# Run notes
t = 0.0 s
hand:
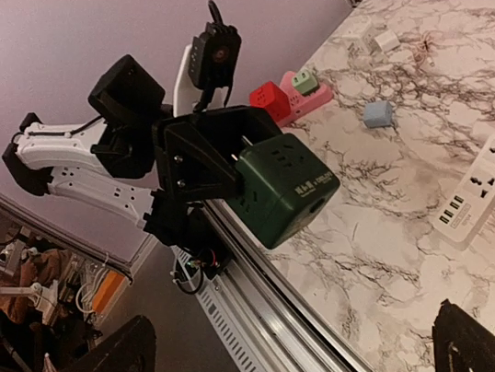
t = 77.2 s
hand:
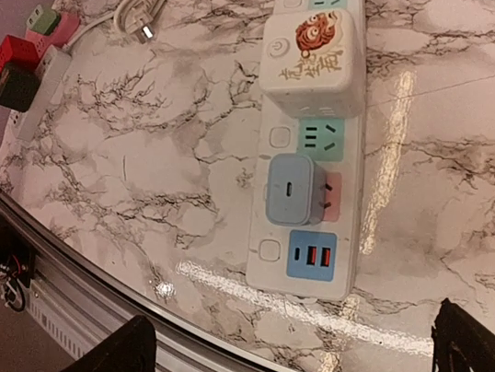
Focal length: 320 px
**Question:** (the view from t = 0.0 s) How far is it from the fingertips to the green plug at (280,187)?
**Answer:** Estimated at 11 centimetres.

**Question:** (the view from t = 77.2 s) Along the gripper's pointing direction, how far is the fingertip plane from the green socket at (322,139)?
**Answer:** Looks like 15 centimetres.

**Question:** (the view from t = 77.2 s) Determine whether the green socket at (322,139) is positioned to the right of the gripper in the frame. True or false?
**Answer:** true

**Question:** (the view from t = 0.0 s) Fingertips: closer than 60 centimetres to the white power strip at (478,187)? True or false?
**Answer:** true

